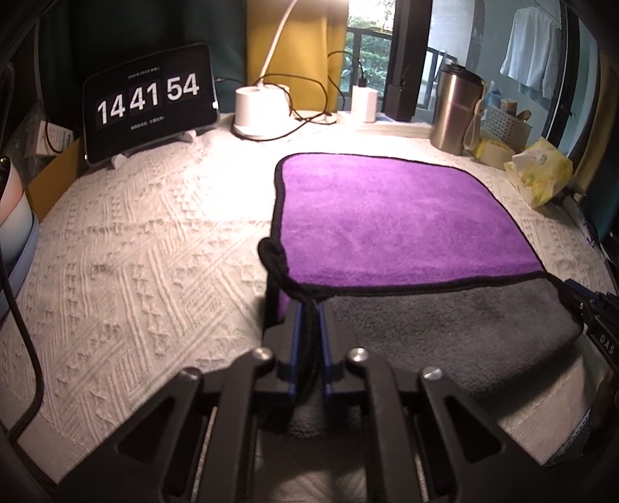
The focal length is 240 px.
Q: how about the charger at (364, 103), is it farther than 20 centimetres from the camera
A: Yes.
Q: am i right that the towel at (387, 217) is further from camera than the tablet clock at (151, 105)
A: No.
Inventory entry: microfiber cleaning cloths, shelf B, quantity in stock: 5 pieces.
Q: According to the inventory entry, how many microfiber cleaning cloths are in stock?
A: There are 5 pieces in stock.
Q: How much distance lies between the steel tumbler at (457, 108) and the towel at (387, 217), point to point (centimetres)? A rough figure will do. Just the number.
A: 29
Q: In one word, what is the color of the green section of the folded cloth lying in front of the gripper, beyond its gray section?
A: Purple
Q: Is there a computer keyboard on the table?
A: No, there is not.
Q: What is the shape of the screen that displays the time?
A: The screen is rectangular with rounded corners.
Q: Camera distance of the steel tumbler at (457, 108) (centimetres)? A rough figure will do. Just the number.
A: 29
